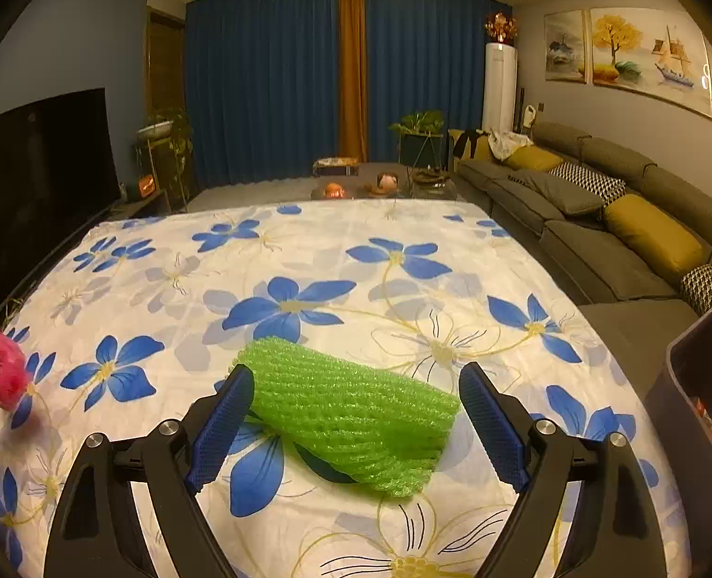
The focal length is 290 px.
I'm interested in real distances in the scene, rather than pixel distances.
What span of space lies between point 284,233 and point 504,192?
63.52 inches

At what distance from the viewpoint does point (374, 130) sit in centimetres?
265.8

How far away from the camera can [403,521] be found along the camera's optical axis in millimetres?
103

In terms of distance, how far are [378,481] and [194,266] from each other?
283 millimetres

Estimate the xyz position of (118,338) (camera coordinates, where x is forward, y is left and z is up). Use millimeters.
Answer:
(193, 215, -43)

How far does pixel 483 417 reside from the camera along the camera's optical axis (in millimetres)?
87

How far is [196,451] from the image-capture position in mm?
60

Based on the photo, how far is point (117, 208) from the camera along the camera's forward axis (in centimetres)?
133.4

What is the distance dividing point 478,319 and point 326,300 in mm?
127

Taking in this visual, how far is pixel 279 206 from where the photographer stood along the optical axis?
0.428 metres

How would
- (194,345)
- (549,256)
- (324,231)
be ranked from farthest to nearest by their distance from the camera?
1. (549,256)
2. (324,231)
3. (194,345)

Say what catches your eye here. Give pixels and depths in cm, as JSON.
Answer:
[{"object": "white cloth", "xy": [356, 249], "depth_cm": 31.2}]

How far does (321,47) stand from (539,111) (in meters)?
2.245

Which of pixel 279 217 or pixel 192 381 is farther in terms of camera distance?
pixel 279 217

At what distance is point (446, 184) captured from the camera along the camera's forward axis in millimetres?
753

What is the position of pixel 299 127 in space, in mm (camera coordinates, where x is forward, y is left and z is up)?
(2565, 569, 1639)

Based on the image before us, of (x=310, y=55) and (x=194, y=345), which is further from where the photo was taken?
(x=310, y=55)

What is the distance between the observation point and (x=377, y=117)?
2578mm
